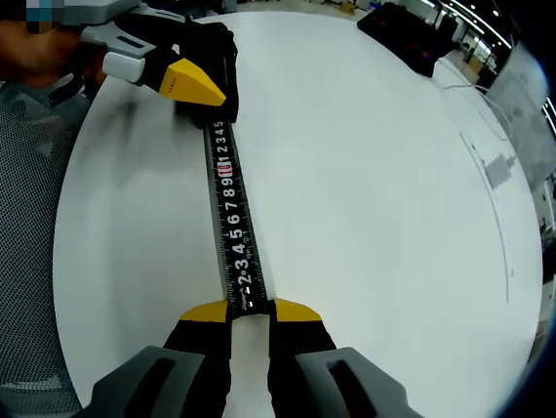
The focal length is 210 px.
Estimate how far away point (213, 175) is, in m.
0.140
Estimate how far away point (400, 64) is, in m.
0.244
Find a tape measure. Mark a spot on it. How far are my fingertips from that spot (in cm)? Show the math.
Where the fingertips would meet: at (256, 292), depth ≈ 12.5 cm
Tape measure: at (239, 256), depth ≈ 11.5 cm
Forward = object depth - fingertip depth = 11.5 - 12.5 = -1.0 cm
Right of the fingertips ≈ -1.0 cm
Down from the fingertips ≈ -2.8 cm
Distance = sqrt(forward^2 + right^2 + down^2) = sqrt((-1.0)^2 + (-1.0)^2 + (-2.8)^2) = 3.1 cm
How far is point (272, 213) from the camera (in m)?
0.151
